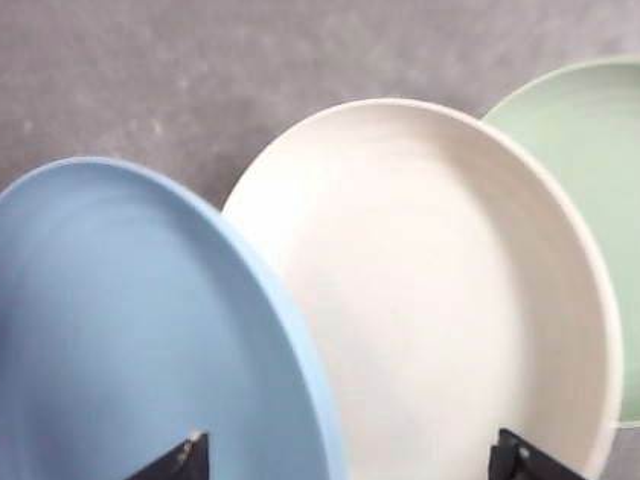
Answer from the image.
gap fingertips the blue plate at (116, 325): 148 mm.
